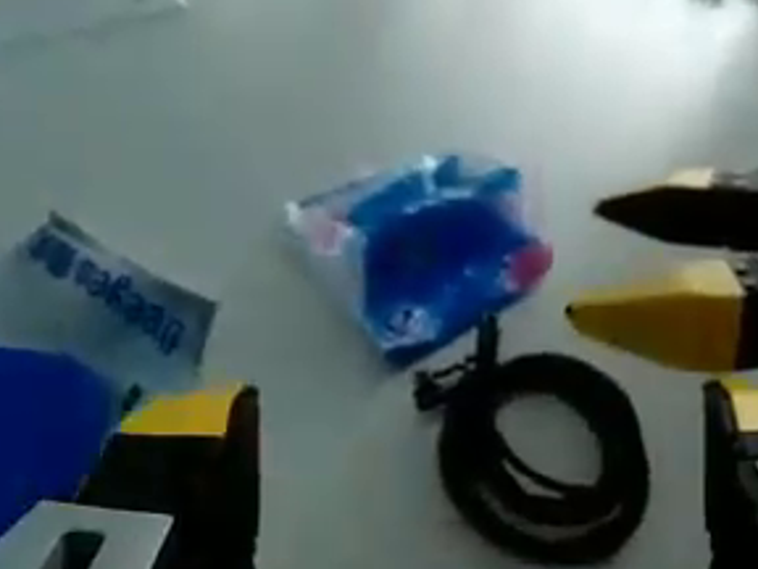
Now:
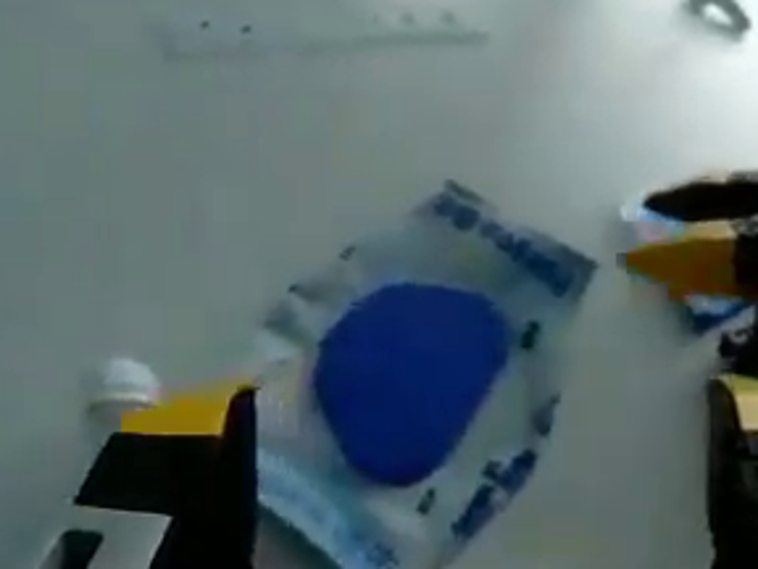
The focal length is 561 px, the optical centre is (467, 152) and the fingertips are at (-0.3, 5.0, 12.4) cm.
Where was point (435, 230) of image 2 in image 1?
[28, 279]
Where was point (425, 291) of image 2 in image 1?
[14, 356]
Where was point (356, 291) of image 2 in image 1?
out of view
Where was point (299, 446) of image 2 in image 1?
out of view
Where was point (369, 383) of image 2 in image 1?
out of view
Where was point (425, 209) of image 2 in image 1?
[20, 252]
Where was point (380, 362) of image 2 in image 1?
out of view
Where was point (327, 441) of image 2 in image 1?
out of view
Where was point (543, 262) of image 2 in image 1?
[146, 307]
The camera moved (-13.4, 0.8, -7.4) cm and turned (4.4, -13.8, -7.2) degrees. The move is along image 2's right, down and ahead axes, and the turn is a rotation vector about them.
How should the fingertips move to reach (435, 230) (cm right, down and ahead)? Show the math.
Match in image 1: (28, 279)
Lens distortion: too large to triangulate
Depth by eye ≈ 30.0 cm
Right of the camera = (x - centre x) × depth / focal length = (435 - 467) × 30.0 / 561 = -1.7 cm
Down from the camera = (y - centre y) × depth / focal length = (230 - 152) × 30.0 / 561 = 4.2 cm
Offset = (right, down, depth) - fingertips = (-1.7, 4.2, 30.0) - (-0.3, 5.0, 12.4) = (-1.4, -0.8, 17.6) cm
Between the fingers? no
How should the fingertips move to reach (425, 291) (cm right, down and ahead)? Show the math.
Match in image 1: (14, 356)
Lens distortion: too large to triangulate
Depth by eye ≈ 27.2 cm
Right of the camera ≈ -2.1 cm
Down from the camera ≈ 6.9 cm
Offset = (right, down, depth) - fingertips = (-2.1, 6.9, 27.2) - (-0.3, 5.0, 12.4) = (-1.8, 1.9, 14.8) cm
Between the fingers? no
